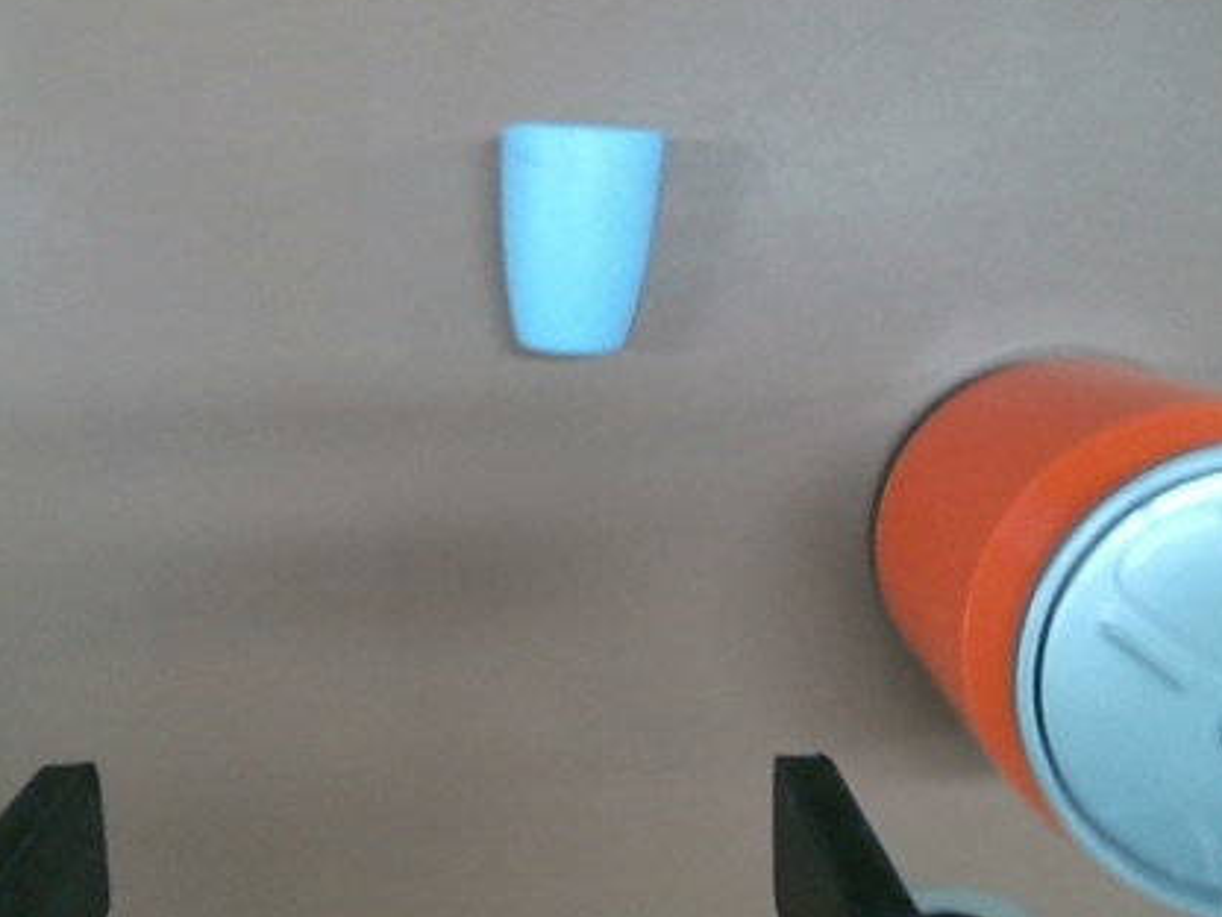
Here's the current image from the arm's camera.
- the small light-blue plastic cup len (centimeters): 10.9
